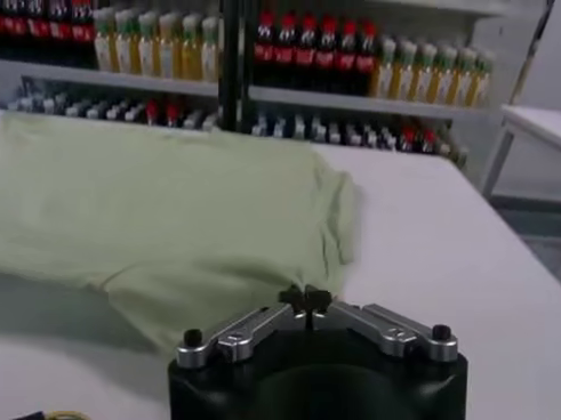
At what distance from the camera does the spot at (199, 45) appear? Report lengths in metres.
About 1.315m
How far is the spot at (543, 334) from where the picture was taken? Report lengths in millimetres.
About 339mm
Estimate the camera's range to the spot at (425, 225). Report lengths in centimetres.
About 49.7cm
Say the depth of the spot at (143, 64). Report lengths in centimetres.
About 133.8cm
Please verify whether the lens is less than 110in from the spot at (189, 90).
Yes
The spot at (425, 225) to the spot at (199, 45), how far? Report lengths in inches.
About 43.8in
